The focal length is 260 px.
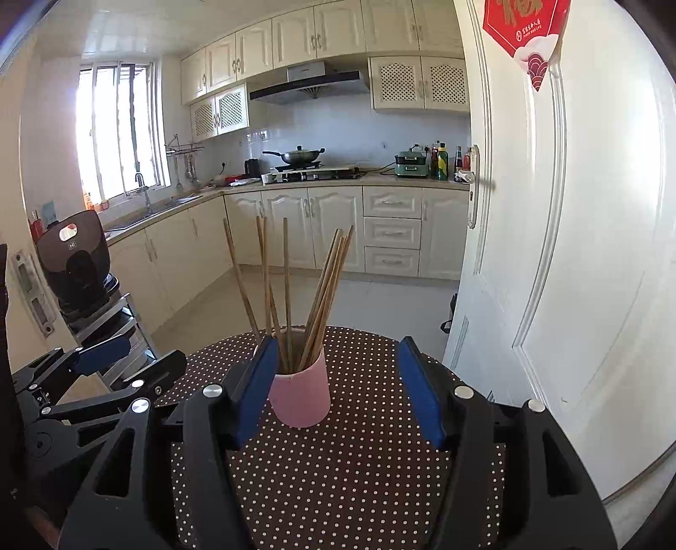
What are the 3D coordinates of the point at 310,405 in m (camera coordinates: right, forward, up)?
(-0.030, 0.275, -0.149)

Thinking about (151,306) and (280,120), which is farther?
(280,120)

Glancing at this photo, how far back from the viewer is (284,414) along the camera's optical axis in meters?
0.28

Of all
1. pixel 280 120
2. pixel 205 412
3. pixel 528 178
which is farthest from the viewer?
pixel 280 120

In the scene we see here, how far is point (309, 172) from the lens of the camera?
1850 millimetres

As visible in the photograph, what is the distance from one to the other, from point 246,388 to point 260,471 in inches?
9.55

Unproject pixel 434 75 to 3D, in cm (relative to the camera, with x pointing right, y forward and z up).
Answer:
(68.3, 133.0, 139.9)

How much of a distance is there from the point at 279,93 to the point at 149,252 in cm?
145.0

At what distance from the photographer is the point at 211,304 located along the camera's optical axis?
178.9cm

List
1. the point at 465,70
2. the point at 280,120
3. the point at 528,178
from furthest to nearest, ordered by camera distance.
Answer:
1. the point at 280,120
2. the point at 465,70
3. the point at 528,178

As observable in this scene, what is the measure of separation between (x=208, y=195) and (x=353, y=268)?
1315 mm

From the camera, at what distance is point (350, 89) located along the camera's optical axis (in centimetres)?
160.2

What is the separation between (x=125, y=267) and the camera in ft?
3.82

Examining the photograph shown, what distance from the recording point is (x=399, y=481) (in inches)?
8.39

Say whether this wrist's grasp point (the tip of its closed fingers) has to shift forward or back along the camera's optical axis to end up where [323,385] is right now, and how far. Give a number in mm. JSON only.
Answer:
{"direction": "forward", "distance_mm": 152}

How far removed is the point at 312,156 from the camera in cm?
190.3

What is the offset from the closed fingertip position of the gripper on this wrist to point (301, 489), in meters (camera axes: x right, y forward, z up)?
(-0.040, 0.084, -0.195)

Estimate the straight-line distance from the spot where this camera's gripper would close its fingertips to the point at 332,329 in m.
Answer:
0.34

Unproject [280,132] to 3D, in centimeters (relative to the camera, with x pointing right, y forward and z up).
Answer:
(-51.4, 209.8, 131.6)

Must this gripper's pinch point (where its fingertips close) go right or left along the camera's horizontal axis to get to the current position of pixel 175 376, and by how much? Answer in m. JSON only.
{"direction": "left", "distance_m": 0.093}

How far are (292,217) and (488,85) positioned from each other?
1631 millimetres

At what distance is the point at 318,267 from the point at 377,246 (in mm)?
504

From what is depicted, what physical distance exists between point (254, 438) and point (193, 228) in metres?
1.82

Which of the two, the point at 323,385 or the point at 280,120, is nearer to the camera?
the point at 323,385

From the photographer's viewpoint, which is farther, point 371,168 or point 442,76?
point 371,168

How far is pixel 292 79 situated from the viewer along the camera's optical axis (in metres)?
1.54

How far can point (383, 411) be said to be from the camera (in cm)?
30.5
